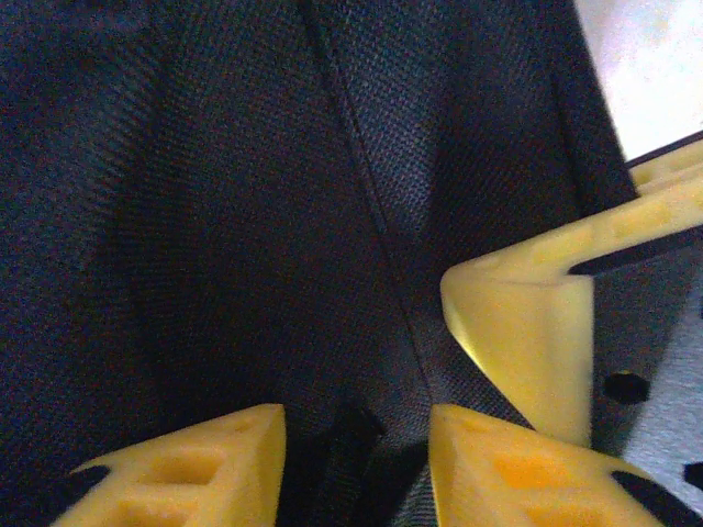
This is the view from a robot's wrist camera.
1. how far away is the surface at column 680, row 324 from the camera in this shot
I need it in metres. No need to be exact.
0.05 metres.
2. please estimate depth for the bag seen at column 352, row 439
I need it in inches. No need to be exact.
4 inches.
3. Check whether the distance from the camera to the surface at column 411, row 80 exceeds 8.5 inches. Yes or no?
No.
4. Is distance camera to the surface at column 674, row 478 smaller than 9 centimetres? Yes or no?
Yes.
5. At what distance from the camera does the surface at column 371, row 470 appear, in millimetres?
103 millimetres.
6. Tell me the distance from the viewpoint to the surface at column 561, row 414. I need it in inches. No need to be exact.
3 inches.
